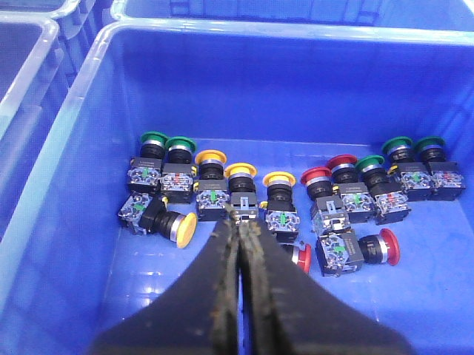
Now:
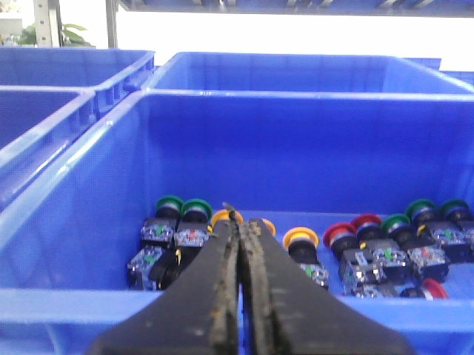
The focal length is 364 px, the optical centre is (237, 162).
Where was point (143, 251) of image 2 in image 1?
[131, 197]
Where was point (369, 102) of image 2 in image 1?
[366, 43]
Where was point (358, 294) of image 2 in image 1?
[323, 241]
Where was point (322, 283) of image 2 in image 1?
[294, 229]
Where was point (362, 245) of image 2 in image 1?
[335, 188]
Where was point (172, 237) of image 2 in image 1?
[158, 181]
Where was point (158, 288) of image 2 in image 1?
[148, 233]
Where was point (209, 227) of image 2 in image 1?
[193, 167]
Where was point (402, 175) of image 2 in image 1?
[387, 112]
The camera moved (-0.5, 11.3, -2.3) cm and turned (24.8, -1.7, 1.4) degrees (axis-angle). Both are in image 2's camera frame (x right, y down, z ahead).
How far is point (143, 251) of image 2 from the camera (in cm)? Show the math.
Same point in image 1: (131, 197)
Lens distortion: small
Without the rotation = (131, 197) rotated by (-24.8, 1.7, -1.4) degrees = (131, 377)
Parallax in y = 377 − 251 = 126 px
Pixels from centre = 377 − 162 = 215 px
Depth = (focal length × move down − pixels from centre × move ahead) ÷ parallax = (364 × 11.3 − 215 × (-2.3)) ÷ 126 = (4113.2 − (-494.5)) ÷ 126 = 4607.7 ÷ 126 = 36.6 cm
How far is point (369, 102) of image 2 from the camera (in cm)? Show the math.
Same point in image 1: (366, 43)
Lens distortion: small
Without the rotation = (366, 43) rotated by (-24.8, 1.7, -1.4) degrees = (371, 201)
Parallax in y = 201 − 102 = 99 px
Pixels from centre = 201 − 162 = 39 px
Depth = (focal length × move down − pixels from centre × move ahead) ÷ parallax = (364 × 11.3 − 39 × (-2.3)) ÷ 99 = (4113.2 − (-89.7)) ÷ 99 = 4202.9 ÷ 99 = 42.5 cm
